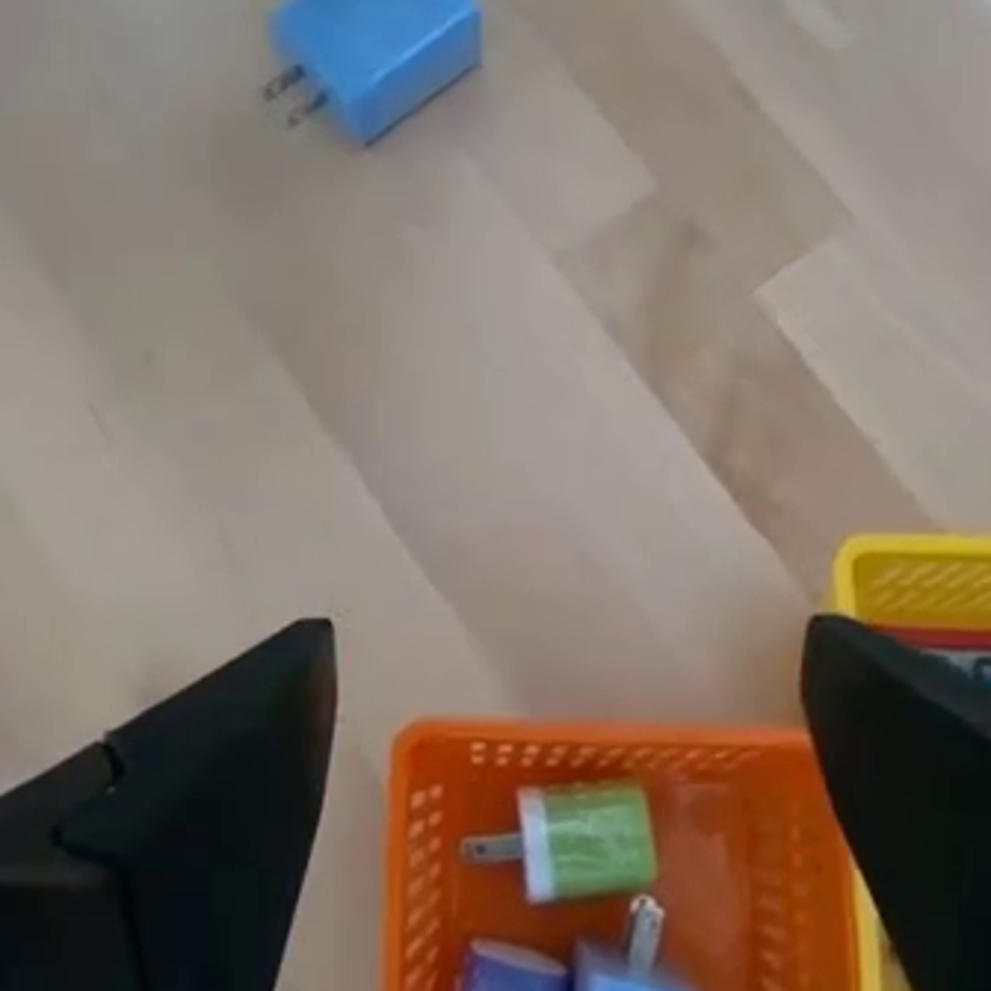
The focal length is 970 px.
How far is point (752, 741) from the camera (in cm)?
23.1
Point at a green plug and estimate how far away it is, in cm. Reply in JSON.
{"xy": [581, 841], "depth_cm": 25.0}
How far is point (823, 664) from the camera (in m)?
0.102
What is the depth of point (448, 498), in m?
0.304
